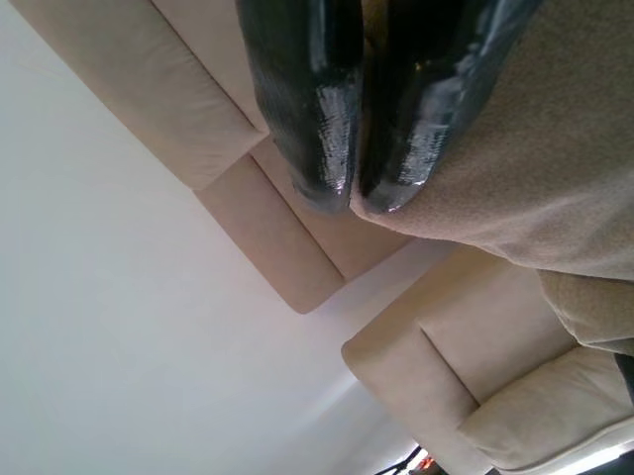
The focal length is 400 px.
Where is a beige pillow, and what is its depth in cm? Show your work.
Pixel: (556, 411)
Opposite edges: (529, 374), (562, 456)
Size in the image = √((562 − 529)² + (456 − 374)²) = 88 px
Actual size ≈ 19.6 cm
Depth = focal length × actual size ÷ size in the image = 400 × 19.6 ÷ 88 = 89.1 cm
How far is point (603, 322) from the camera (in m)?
0.152
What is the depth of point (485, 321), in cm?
93.9
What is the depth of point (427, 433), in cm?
101.9
